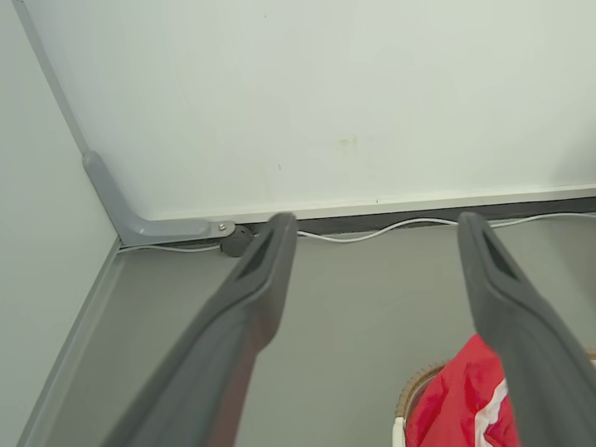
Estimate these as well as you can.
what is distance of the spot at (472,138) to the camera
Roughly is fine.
roughly 692 mm
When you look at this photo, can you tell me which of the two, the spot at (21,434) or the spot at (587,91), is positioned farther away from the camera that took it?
the spot at (587,91)
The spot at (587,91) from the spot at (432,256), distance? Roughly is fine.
roughly 404 mm
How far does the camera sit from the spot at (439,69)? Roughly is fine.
roughly 610 mm
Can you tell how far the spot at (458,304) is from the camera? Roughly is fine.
roughly 668 mm
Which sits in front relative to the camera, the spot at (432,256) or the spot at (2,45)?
the spot at (2,45)
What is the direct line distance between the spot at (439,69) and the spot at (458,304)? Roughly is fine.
roughly 394 mm
